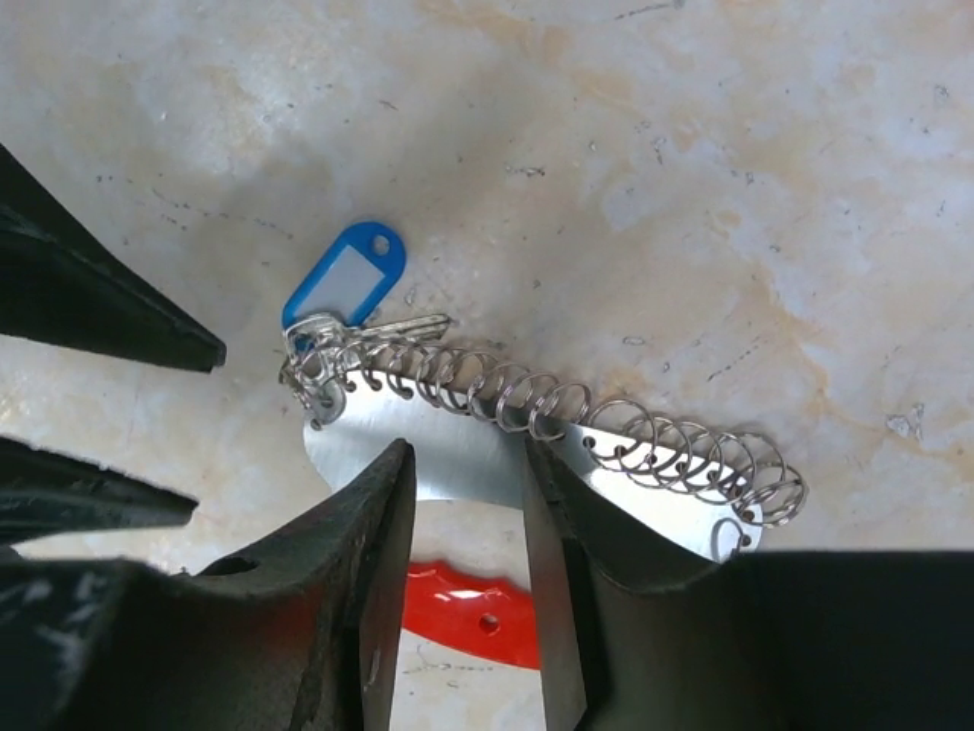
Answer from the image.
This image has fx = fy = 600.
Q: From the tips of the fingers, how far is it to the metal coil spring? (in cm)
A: 4.6
